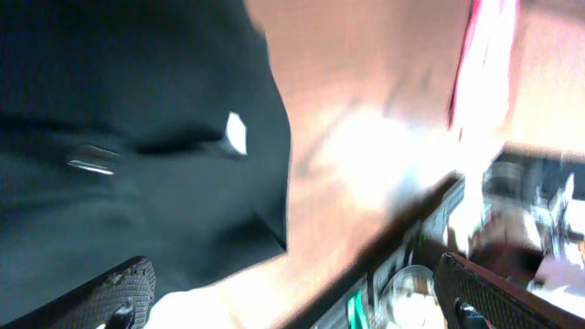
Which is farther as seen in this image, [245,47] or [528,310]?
[245,47]

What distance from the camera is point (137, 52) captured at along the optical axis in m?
0.161

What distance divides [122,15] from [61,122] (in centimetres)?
6.3

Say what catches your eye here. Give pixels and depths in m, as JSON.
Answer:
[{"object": "shirt", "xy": [137, 137], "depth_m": 0.170}, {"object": "small white logo", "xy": [235, 132], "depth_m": 0.212}]

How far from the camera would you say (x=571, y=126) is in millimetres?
661

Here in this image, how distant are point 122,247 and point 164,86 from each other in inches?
3.94

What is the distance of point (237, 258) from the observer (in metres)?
0.237

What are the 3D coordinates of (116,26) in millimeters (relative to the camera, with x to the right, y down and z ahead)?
(-92, -72, 152)

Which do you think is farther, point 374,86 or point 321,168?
point 374,86

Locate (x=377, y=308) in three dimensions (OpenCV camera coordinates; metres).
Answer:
(0.103, 0.180, 0.370)

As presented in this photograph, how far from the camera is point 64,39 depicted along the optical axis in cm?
13.9

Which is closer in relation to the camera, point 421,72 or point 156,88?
point 156,88

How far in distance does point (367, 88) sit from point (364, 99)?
0.012 meters

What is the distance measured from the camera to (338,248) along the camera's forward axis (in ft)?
1.105

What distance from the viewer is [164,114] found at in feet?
0.581

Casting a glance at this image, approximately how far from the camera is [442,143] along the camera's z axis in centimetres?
47.6

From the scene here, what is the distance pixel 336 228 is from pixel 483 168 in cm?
49.9

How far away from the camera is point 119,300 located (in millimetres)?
78
